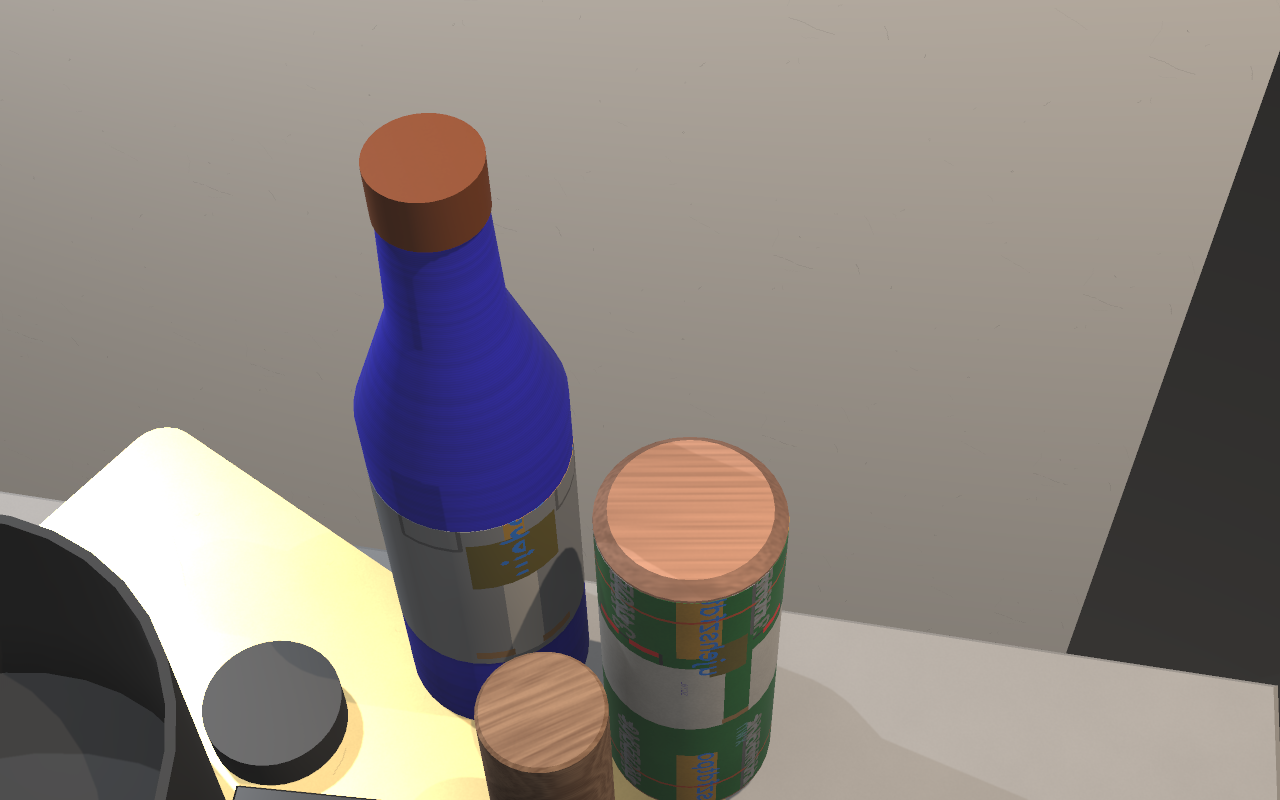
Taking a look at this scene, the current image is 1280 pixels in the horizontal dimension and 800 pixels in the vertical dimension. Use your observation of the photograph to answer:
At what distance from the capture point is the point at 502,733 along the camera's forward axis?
481 mm

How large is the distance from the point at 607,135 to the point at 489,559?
43.0 cm

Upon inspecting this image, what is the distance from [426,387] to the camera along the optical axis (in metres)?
0.455

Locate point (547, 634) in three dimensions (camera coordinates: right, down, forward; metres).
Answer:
(-0.029, 0.073, 0.549)

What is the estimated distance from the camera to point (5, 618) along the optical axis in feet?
1.851

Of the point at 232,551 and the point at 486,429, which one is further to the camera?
the point at 232,551

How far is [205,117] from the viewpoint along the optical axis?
937 millimetres

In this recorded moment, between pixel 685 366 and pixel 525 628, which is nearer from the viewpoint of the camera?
pixel 525 628

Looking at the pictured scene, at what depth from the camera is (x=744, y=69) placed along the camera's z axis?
2.756 feet

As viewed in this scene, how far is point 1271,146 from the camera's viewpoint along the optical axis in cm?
166.5

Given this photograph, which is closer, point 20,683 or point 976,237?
point 20,683

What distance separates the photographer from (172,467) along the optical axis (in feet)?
2.121

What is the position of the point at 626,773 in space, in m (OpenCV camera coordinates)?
(-0.004, 0.119, 0.560)

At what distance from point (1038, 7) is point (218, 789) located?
1.593 feet

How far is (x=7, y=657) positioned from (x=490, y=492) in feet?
0.685

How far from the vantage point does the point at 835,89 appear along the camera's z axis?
839 mm

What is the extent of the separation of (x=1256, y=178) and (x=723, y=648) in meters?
1.313
